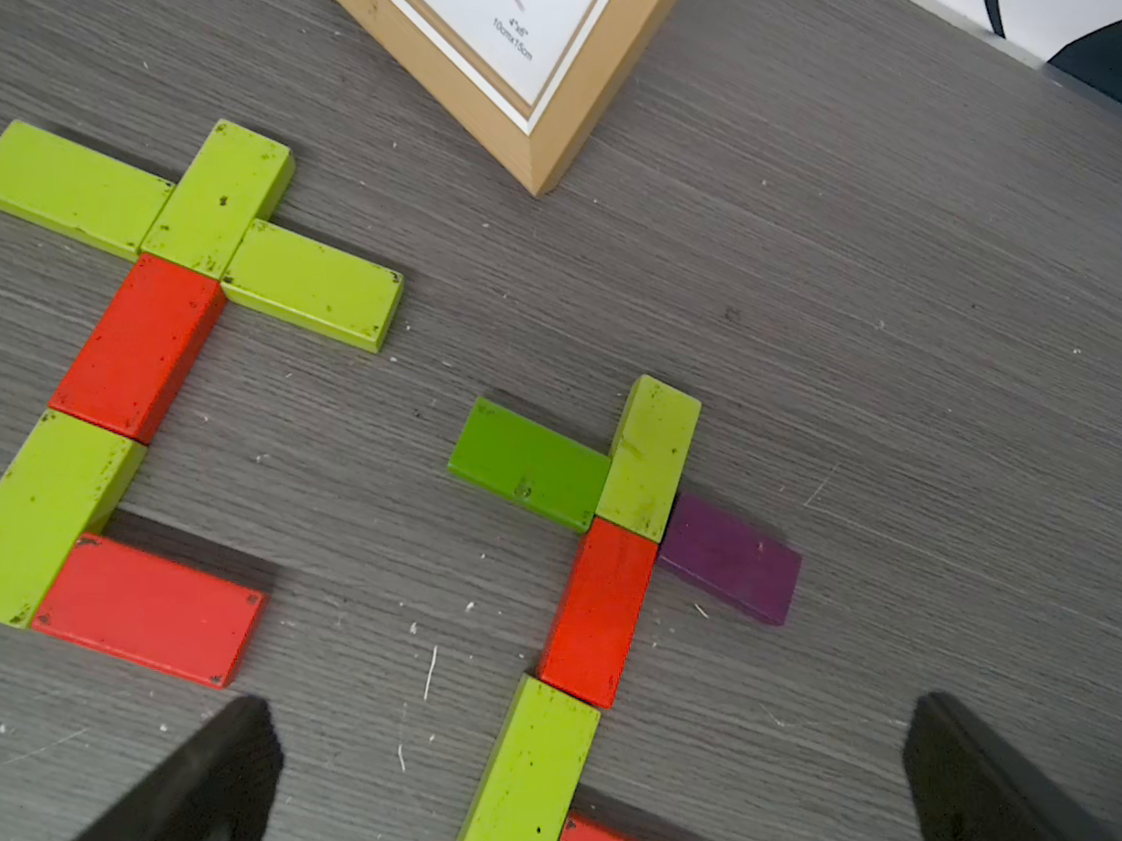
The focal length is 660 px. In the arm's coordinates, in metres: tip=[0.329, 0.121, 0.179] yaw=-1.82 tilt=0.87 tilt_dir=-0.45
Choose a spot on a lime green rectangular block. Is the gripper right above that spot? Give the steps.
Lime green rectangular block: pixel (231, 189)
Where the gripper would land: (506, 669)
Gap right in the image ~ -0.119 m
Gap up in the image ~ 0.161 m
Image right, in the arm's axes = (cos(yaw), sin(yaw)) = (cos(-1.82), sin(-1.82)) = (-0.247, -0.969)
Image up, in the arm's axes = (-sin(yaw), cos(yaw)) = (0.969, -0.247)
Move = gap right * image right + gap up * image up = -0.119 * (-0.247, -0.969) + 0.161 * (0.969, -0.247) = (0.185, 0.076) m
Target = tip + move = (0.329, 0.121) + (0.185, 0.076) = (0.514, 0.197) m
Length of the move = sqrt(0.185**2 + 0.076**2) = 0.200 m
Lined up (within 0.02 m)? 0.200 >= 0.02, so no
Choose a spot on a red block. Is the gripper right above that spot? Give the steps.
Red block: pixel (153, 612)
Where the gripper would land: (506, 669)
Gap right in the image ~ -0.116 m
Gap up in the image ~ 0.017 m
Image right, in the arm's axes = (cos(yaw), sin(yaw)) = (cos(-1.82), sin(-1.82)) = (-0.247, -0.969)
Image up, in the arm's axes = (-sin(yaw), cos(yaw)) = (0.969, -0.247)
Move = gap right * image right + gap up * image up = -0.116 * (-0.247, -0.969) + 0.017 * (0.969, -0.247) = (0.045, 0.108) m
Target = tip + move = (0.329, 0.121) + (0.045, 0.108) = (0.374, 0.229) m
Length of the move = sqrt(0.045**2 + 0.108**2) = 0.117 m
Lined up (within 0.02 m)? 0.117 >= 0.02, so no
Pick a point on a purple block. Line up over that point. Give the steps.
Purple block: pixel (713, 548)
Where the gripper would land: (506, 669)
Gap right in the image ~ 0.079 m
Gap up in the image ~ 0.043 m
Image right, in the arm's axes = (cos(yaw), sin(yaw)) = (cos(-1.82), sin(-1.82)) = (-0.247, -0.969)
Image up, in the arm's axes = (-sin(yaw), cos(yaw)) = (0.969, -0.247)
Move = gap right * image right + gap up * image up = 0.079 * (-0.247, -0.969) + 0.043 * (0.969, -0.247) = (0.022, -0.087) m
Target = tip + move = (0.329, 0.121) + (0.022, -0.087) = (0.351, 0.034) m
Length of the move = sqrt(0.022**2 + (-0.087)**2) = 0.090 m
Lined up to begin with (within 0.02 m)? 0.090 >= 0.02, so no
